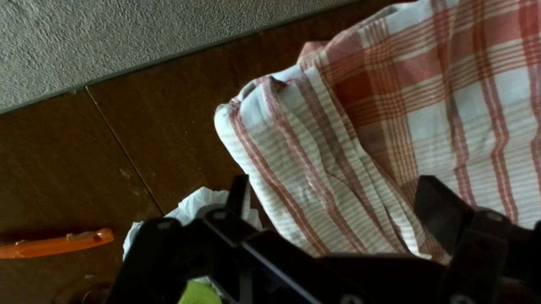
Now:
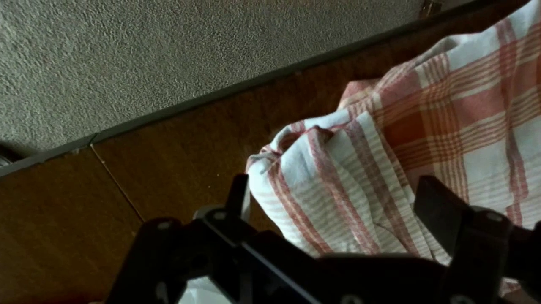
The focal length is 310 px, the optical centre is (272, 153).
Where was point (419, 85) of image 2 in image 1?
[360, 45]
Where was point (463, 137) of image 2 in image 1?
[405, 97]
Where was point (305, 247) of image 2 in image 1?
[264, 188]
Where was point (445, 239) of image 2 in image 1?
on the gripper
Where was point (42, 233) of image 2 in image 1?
[45, 163]
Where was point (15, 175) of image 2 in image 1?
[24, 109]
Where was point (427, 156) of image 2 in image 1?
[375, 114]
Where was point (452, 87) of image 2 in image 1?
[393, 49]
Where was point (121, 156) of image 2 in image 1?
[111, 98]
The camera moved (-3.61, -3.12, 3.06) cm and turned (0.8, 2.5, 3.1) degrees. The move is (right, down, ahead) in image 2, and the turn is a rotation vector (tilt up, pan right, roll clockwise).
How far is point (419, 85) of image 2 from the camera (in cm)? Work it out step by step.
In image 1: (360, 45)
Lens distortion: small
With the camera's turn undone = (360, 45) rotated by (-0.8, -2.5, -3.1) degrees = (339, 47)
Disparity in x = 339 - 419 = -80 px
Pixels from centre = 339 - 272 = 67 px
Depth = (focal length × move right - pixels from centre × move ahead) / disparity = (310 × (-3.61) - 67 × 3.06) / (-80) = (-1119.1 - 205.02) / (-80) = -1324.12 / (-80) = 16.6 cm
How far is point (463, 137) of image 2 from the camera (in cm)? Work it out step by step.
In image 1: (405, 97)
Lens distortion: small
With the camera's turn undone = (405, 97) rotated by (-0.8, -2.5, -3.1) degrees = (386, 96)
Disparity in x = 386 - 463 = -77 px
Pixels from centre = 386 - 272 = 114 px
Depth = (focal length × move right - pixels from centre × move ahead) / disparity = (310 × (-3.61) - 114 × 3.06) / (-77) = (-1119.1 - 348.84) / (-77) = -1467.94 / (-77) = 19.1 cm
